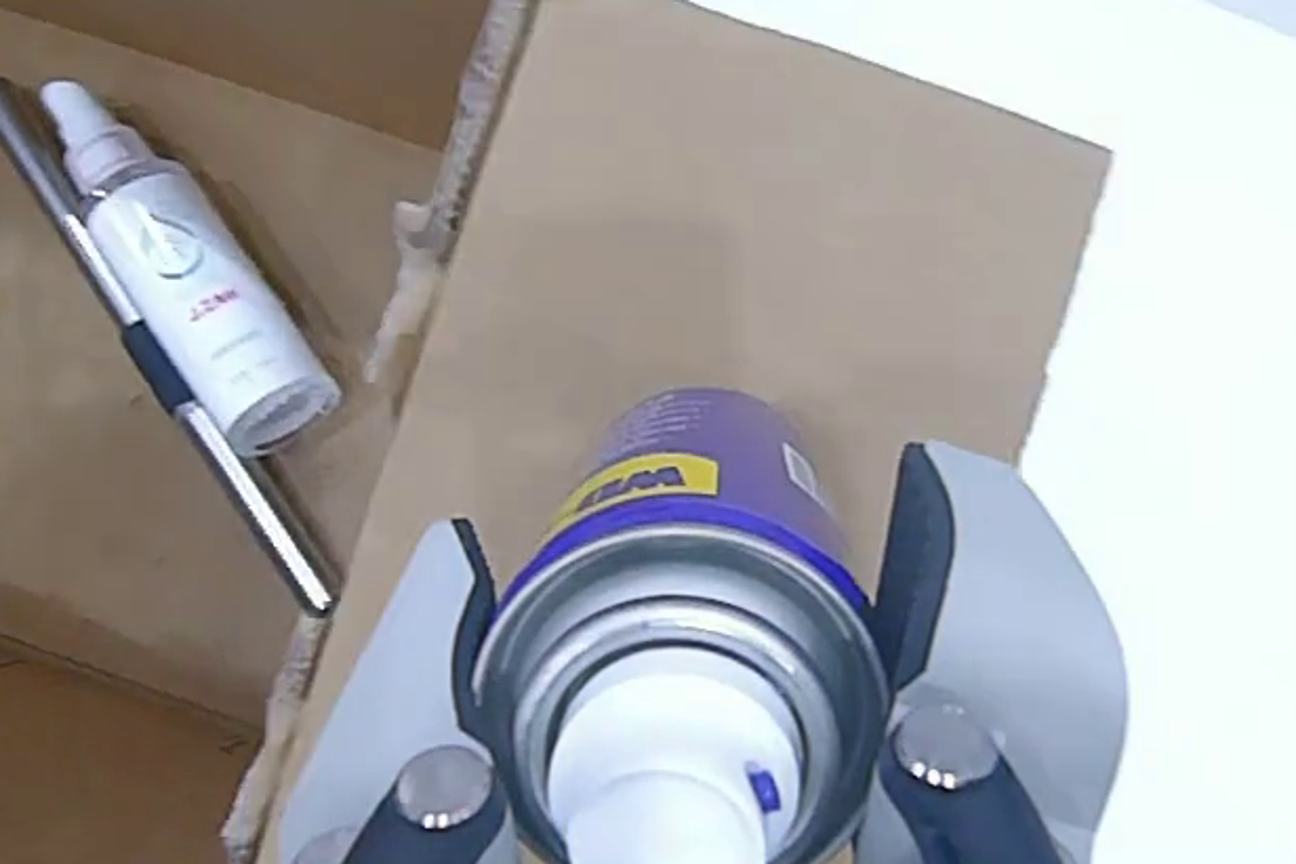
Measured across, the white spray bottle comes to 3.6cm.
In this image, the depth of the white spray bottle is roughly 32.2cm.
Physically, the white spray bottle is about 14.1cm in length.
